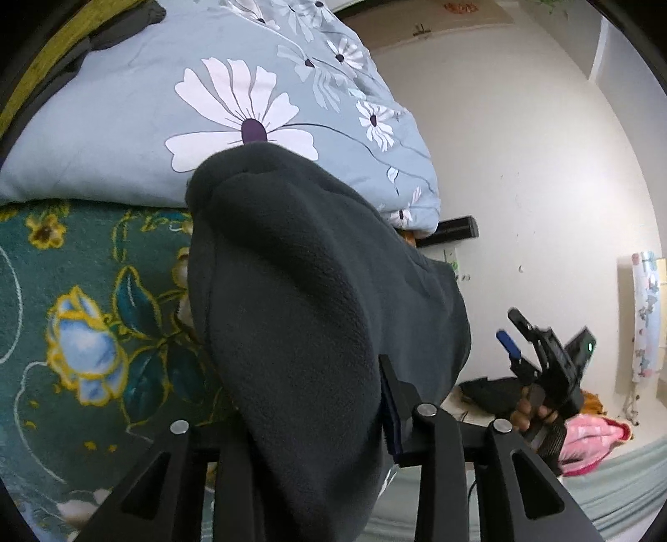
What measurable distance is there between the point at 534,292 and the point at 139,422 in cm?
197.0

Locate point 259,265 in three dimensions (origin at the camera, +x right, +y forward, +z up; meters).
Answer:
(-0.025, 0.080, 0.009)

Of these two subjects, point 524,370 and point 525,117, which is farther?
point 525,117

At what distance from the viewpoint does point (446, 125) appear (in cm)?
154.8

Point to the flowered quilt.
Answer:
[125, 125]

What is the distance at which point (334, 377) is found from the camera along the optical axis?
7.3 cm

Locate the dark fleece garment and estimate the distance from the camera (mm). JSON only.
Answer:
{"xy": [300, 292], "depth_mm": 78}

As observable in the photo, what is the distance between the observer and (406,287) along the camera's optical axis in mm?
211

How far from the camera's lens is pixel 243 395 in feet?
0.204

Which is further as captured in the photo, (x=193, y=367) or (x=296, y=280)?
(x=193, y=367)

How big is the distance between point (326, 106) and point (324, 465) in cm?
44.5

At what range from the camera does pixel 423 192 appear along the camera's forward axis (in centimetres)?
62.5

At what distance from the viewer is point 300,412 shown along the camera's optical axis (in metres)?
0.066

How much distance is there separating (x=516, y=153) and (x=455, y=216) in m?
0.726

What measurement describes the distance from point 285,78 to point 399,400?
0.386 metres

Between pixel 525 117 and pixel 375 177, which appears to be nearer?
pixel 375 177

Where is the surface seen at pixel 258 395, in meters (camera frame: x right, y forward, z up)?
(-0.021, 0.063, -0.028)

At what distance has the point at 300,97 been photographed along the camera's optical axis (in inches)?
10.93

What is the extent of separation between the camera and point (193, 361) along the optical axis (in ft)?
0.648
